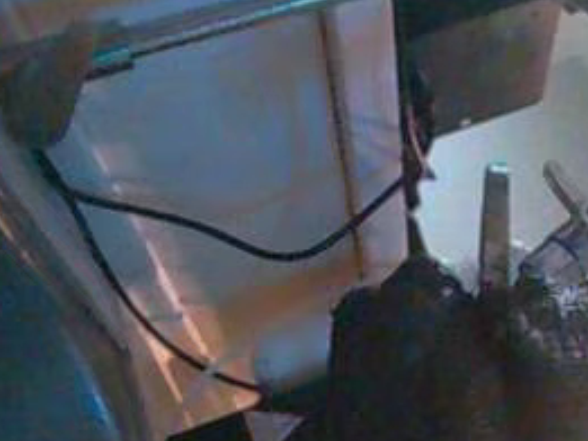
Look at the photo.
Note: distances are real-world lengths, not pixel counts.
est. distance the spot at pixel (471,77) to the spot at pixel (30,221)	0.390 m
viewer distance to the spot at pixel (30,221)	0.512 m
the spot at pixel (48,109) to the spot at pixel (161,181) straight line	0.233 m
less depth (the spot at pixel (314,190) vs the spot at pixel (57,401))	The spot at pixel (57,401)
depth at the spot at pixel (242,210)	0.708 m
